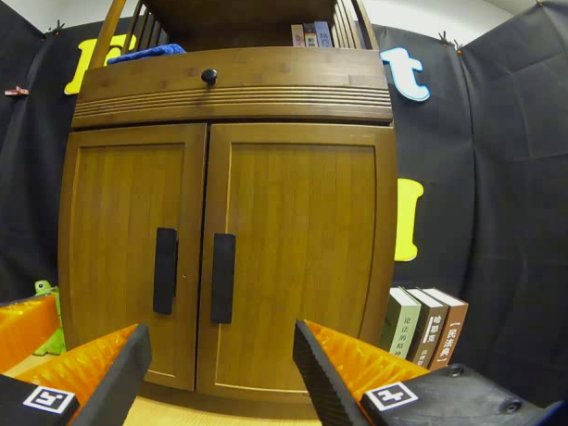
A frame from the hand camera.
> Does the surface at column 347, row 71 sit beyond the 7 in mark from the camera? Reply YES or NO.
YES
> Please report the distance between the lens and the surface at column 195, row 155. Reply in plain English.
Roughly 16.7 in.
> Farther one, the surface at column 470, row 209 or the surface at column 198, row 335? Reply in plain English.
The surface at column 470, row 209 is further away.
> How far into the scene is the surface at column 28, row 220, counting from the camera? Reply in plain English.
Depth: 30.7 in.
> Find the depth of the surface at column 375, row 330. Reply in plain English.
Approximately 16.1 in.
> What's the camera's distance to the surface at column 392, row 153? Reply in plain English.
About 16.3 in from the camera.
> What's the straight distance from the surface at column 470, row 209 over to the surface at column 195, row 155? Reply in plain English.
Just about 43.6 in.
